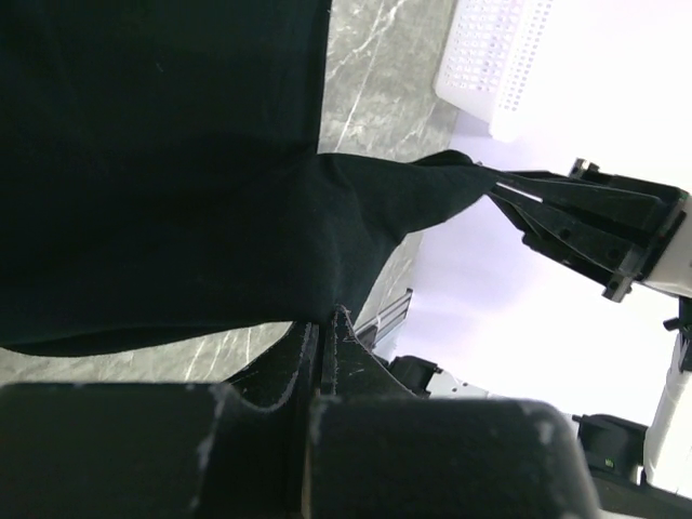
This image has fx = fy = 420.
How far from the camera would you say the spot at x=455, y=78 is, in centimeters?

59.8 cm

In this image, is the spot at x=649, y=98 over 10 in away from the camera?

yes

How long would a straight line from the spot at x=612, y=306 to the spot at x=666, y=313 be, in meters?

0.080 m

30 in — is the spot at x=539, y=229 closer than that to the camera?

yes

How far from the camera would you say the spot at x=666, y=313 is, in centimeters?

72.1 cm

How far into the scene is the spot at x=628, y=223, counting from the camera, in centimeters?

26.1 cm

